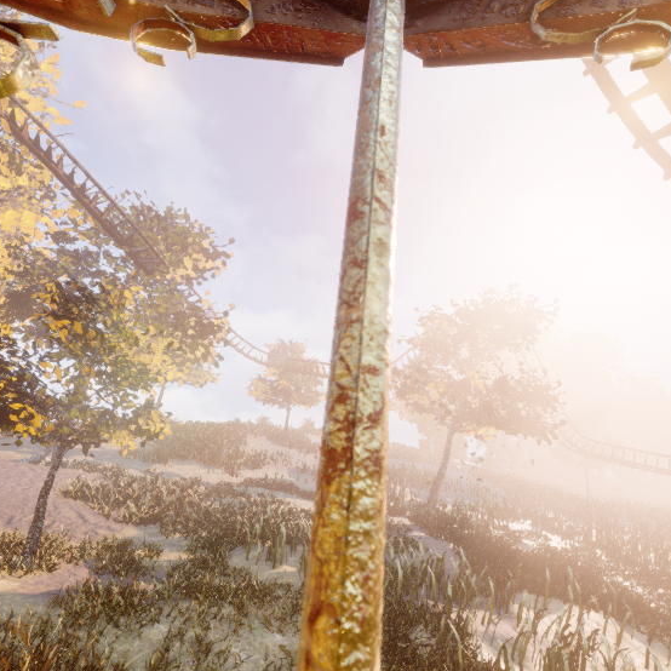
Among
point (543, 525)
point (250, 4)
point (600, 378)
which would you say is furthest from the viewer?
point (600, 378)

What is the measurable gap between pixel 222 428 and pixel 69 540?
35.7m

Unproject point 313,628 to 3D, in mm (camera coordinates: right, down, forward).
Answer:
(-26, 340, 462)

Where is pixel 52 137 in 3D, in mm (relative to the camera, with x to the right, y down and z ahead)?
(-16314, -11427, 21776)

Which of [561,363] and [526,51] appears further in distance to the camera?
[561,363]

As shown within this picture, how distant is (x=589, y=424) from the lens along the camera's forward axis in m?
52.6

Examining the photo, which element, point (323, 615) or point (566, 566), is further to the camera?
point (566, 566)

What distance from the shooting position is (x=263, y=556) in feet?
41.0

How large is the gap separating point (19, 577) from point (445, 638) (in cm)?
908

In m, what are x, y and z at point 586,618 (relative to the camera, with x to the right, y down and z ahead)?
(7.74, 8.71, 12.34)

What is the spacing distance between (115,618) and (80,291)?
8897 mm

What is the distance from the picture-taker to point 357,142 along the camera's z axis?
818mm

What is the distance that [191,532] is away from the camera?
45.0 feet

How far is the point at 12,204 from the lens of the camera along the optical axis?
101 feet

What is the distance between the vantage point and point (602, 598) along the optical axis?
1410 cm

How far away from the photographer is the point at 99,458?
27749 mm

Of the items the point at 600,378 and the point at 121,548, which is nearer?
the point at 121,548

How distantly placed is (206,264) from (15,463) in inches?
754

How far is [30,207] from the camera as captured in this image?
31.7 m

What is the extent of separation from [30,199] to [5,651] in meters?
38.7

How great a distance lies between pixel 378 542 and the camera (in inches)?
20.0

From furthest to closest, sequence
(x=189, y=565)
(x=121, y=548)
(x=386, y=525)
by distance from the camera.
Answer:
(x=386, y=525)
(x=121, y=548)
(x=189, y=565)

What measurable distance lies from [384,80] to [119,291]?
42.2 feet
